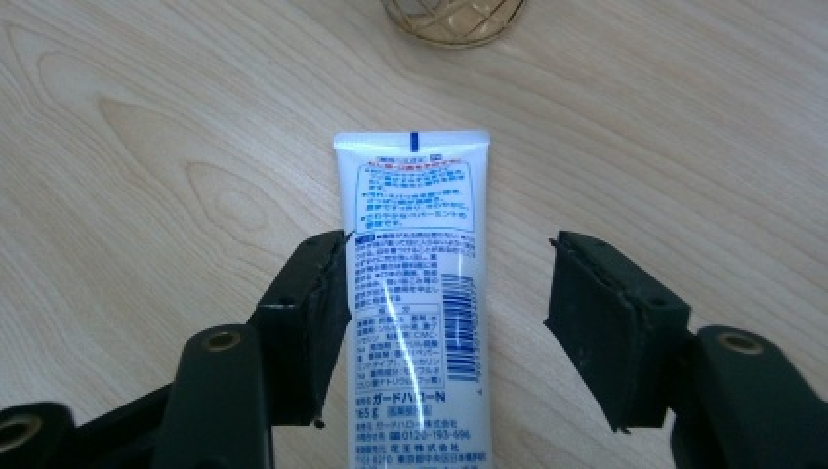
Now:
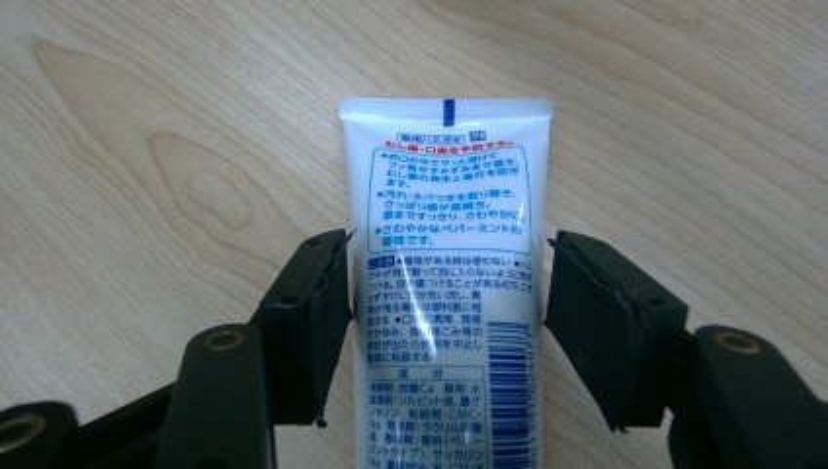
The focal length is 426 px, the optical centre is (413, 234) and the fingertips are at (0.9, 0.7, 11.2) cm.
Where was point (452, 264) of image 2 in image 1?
[416, 237]
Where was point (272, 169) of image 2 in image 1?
[281, 186]
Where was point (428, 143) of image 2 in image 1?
[399, 163]
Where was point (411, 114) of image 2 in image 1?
[386, 143]
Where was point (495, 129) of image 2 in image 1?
[448, 153]
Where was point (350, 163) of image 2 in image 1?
[341, 178]
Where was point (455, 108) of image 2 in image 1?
[419, 138]
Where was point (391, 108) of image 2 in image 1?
[372, 139]
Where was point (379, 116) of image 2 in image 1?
[363, 145]
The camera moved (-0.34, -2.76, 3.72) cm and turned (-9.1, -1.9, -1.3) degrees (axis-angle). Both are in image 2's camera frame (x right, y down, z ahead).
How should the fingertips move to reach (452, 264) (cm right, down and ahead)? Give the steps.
In image 1: (416, 237)
Lens distortion: small
Without the rotation = (416, 237) rotated by (9.1, 1.9, 1.3) degrees = (431, 169)
Disparity in y = 169 - 264 = -95 px
Pixels from centre = 169 - 234 = -65 px
Depth = (focal length * move down - pixels from centre * move ahead) / disparity = (426 * (-2.76) - (-65) * 3.72) / (-95) = (-1175.76 - (-241.8)) / (-95) = -933.96 / (-95) = 9.8 cm
Right of the camera = (x - centre x) * depth / focal length = (452 - 413) * 9.8 / 426 = 0.9 cm
Down from the camera = (y - centre y) * depth / focal length = (264 - 234) * 9.8 / 426 = 0.7 cm
Offset = (right, down, depth) - fingertips = (0.9, 0.7, 9.8) - (0.9, 0.7, 11.2) = (0.0, 0.0, -1.4) cm
Between the fingers? yes
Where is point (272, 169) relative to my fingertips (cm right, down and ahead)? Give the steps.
In image 1: (281, 186)
Lens distortion: small
Without the rotation = (281, 186) rotated by (9.1, 1.9, 1.3) degrees = (294, 114)
Disparity in y = 114 - 169 = -55 px
Pixels from centre = 114 - 234 = -120 px
Depth = (focal length * move down - pixels from centre * move ahead) / disparity = (426 * (-2.76) - (-120) * 3.72) / (-55) = (-1175.76 - (-446.4)) / (-55) = -729.36 / (-55) = 13.3 cm
Right of the camera = (x - centre x) * depth / focal length = (272 - 413) * 13.3 / 426 = -4.4 cm
Down from the camera = (y - centre y) * depth / focal length = (169 - 234) * 13.3 / 426 = -2.0 cm
Offset = (right, down, depth) - fingertips = (-4.4, -2.0, 13.3) - (0.9, 0.7, 11.2) = (-5.3, -2.7, 2.1) cm
Between the fingers? no
